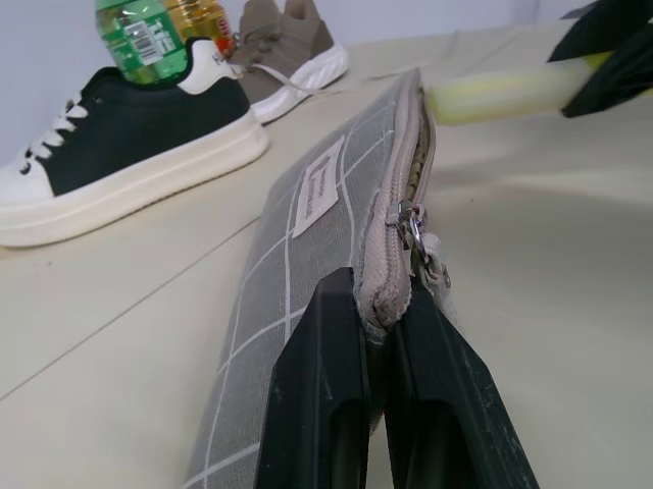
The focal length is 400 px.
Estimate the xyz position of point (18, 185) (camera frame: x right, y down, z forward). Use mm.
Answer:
(-247, -49, 321)

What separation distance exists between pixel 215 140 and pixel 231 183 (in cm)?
4.1

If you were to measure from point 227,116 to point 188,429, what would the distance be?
0.887ft

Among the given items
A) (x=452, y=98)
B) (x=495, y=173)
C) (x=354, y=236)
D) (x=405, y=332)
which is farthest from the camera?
(x=495, y=173)

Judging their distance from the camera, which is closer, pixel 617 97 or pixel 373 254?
pixel 373 254

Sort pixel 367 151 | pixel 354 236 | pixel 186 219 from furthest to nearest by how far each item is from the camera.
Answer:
pixel 186 219 > pixel 367 151 > pixel 354 236

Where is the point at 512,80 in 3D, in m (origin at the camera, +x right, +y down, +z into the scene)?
(0.084, -0.075, 0.180)

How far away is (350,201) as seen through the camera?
12.8 centimetres

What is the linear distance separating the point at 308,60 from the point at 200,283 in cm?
36.6

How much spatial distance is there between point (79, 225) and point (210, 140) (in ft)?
0.425

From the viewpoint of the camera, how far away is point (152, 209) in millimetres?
345

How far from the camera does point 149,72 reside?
325mm

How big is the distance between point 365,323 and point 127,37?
13.45 inches

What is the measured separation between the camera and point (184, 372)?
0.594 ft

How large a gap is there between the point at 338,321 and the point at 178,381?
0.447 ft

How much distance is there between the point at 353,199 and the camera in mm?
127

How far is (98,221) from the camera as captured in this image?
33.4 centimetres

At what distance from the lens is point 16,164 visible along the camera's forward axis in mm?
329

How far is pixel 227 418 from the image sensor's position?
0.396 feet

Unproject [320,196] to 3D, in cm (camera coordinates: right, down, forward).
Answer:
(-0.2, -1.9, 15.2)

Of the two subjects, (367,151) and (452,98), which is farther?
(452,98)

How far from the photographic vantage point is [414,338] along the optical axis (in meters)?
0.065

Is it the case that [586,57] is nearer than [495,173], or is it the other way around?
[586,57]
